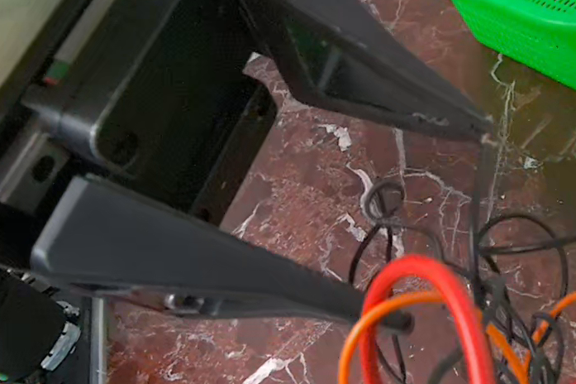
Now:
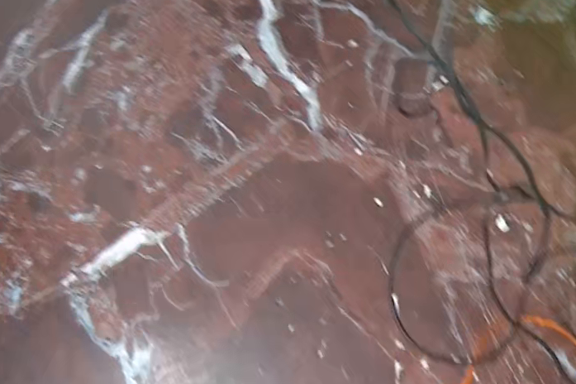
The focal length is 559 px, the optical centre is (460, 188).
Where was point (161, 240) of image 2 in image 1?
[287, 366]
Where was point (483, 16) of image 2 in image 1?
[529, 163]
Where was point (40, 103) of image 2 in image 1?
hidden
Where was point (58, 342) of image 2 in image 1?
out of view
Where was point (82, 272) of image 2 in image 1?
out of view
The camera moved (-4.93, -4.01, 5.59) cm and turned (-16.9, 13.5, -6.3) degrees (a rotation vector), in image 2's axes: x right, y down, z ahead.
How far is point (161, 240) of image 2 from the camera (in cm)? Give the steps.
In image 1: (287, 366)
Lens distortion: small, but non-square pixels can throw off triangulation
Depth: about 28.9 cm
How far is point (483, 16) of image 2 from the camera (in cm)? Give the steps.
In image 1: (529, 163)
Lens distortion: small, but non-square pixels can throw off triangulation
Depth: about 33.1 cm
